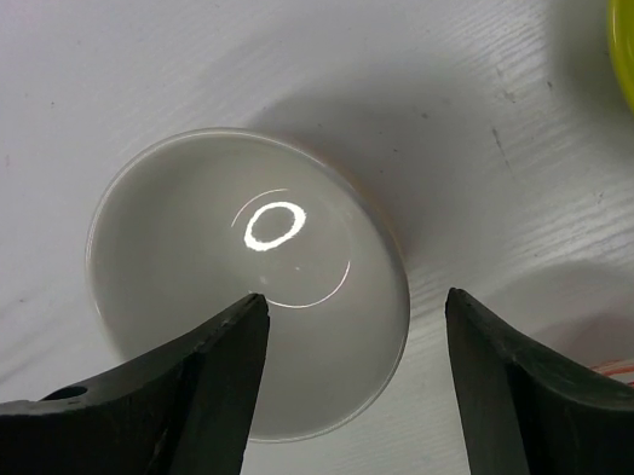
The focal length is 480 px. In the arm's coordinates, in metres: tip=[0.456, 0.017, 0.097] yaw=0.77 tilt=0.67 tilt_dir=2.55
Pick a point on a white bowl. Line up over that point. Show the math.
White bowl: pixel (217, 216)
Where the gripper would land: (382, 257)
Gap right in the image ≈ -0.063 m
Gap up in the image ≈ 0.020 m
Image right, in the arm's axes = (cos(yaw), sin(yaw)) = (cos(0.77), sin(0.77)) = (0.718, 0.696)
Image up, in the arm's axes = (-sin(yaw), cos(yaw)) = (-0.696, 0.718)
Move = gap right × image right + gap up × image up = -0.063 × (0.718, 0.696) + 0.020 × (-0.696, 0.718) = (-0.059, -0.029) m
Goal = tip + move = (0.456, 0.017) + (-0.059, -0.029) = (0.397, -0.012) m
Length of the move = √((-0.059)² + (-0.029)²) = 0.066 m
Lined up already (within 0.02 m)? 0.066 ≥ 0.02, so no
